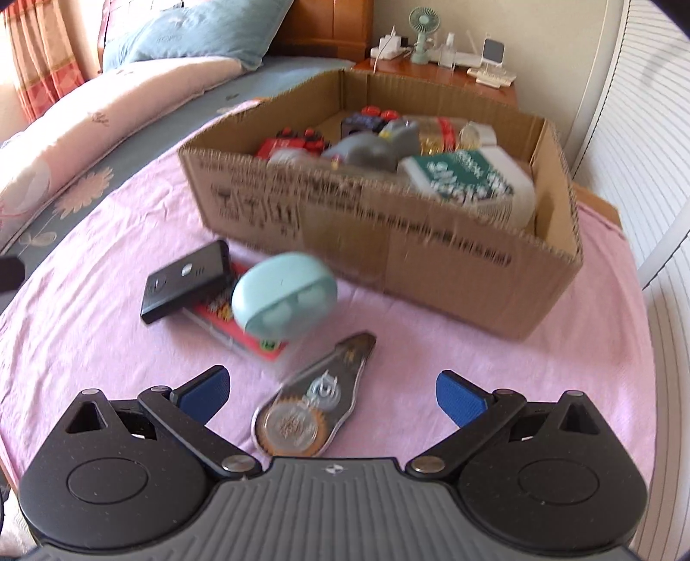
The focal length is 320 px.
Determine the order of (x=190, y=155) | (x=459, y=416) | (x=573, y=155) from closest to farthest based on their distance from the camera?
(x=459, y=416)
(x=190, y=155)
(x=573, y=155)

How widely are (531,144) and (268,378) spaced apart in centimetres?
34.7

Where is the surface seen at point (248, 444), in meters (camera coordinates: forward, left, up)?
(0.149, 0.046, -0.076)

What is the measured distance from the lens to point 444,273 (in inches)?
6.41

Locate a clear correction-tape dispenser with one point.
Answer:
[311, 410]

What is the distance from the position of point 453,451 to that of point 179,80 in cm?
89.0

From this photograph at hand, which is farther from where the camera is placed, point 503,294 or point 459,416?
point 503,294

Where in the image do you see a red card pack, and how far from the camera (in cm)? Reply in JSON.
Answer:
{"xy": [233, 328], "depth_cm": 17.9}

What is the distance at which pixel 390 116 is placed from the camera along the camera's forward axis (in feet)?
0.911

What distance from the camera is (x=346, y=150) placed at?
7.91 inches

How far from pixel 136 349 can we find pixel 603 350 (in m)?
0.328

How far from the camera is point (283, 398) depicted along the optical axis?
0.155 m

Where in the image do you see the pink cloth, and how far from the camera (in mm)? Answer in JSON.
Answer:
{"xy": [453, 354], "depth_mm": 178}

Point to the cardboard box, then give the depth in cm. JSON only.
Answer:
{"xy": [431, 242], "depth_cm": 15.2}

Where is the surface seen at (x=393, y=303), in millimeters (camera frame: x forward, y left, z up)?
(199, -36, -4)

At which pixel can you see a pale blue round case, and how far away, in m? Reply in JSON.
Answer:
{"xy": [285, 298], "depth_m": 0.164}

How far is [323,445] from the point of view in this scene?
14.3 centimetres

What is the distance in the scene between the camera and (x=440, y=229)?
14.4cm

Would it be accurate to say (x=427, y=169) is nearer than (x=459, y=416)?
No

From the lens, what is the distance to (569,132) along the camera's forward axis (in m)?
0.854

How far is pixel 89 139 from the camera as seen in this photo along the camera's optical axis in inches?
17.53

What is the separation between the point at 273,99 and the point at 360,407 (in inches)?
10.11
